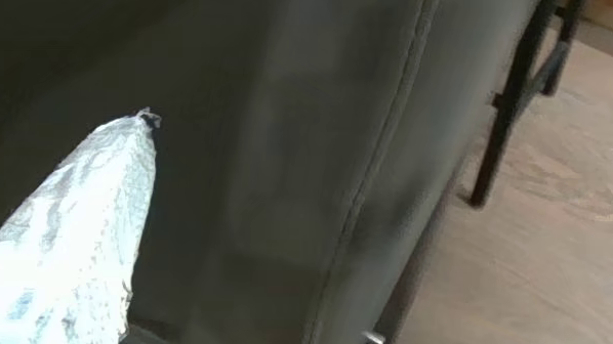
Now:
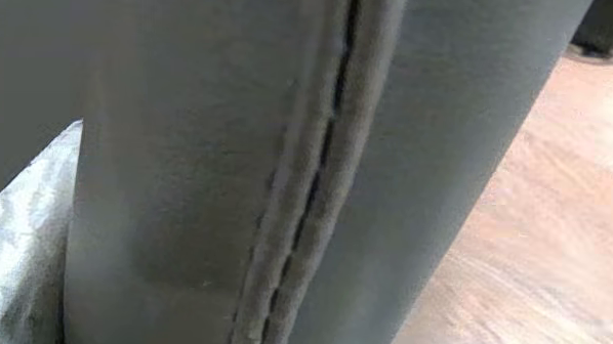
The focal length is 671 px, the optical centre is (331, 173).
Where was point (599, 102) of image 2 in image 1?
out of view
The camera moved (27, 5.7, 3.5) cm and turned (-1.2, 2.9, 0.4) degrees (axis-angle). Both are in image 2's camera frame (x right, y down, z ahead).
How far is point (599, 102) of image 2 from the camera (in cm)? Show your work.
Match in image 1: out of view, so can't triangulate
Estimated depth ~ 137.6 cm
